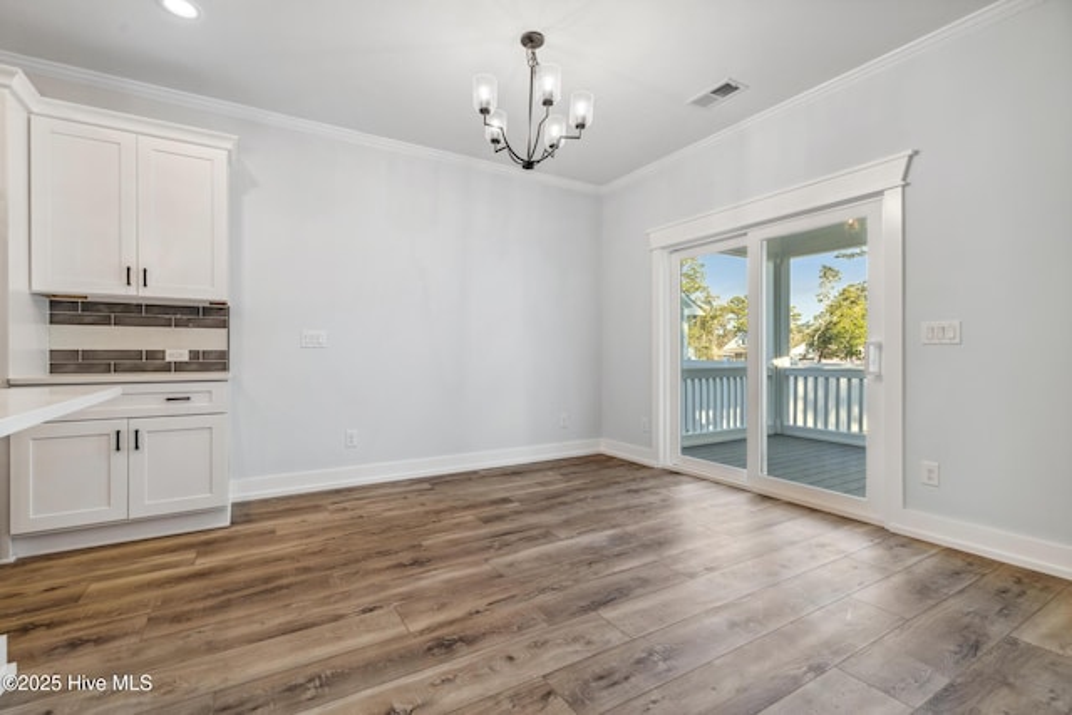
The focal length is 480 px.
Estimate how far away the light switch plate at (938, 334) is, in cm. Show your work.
Edges: (920, 332), (961, 332)
Physical size ≈ 22.0 cm
Size in pixels = 961 − 920 = 41 px
Depth = focal length × physical size / size in pixels = 480 × 22.0 / 41 = 257.6 cm
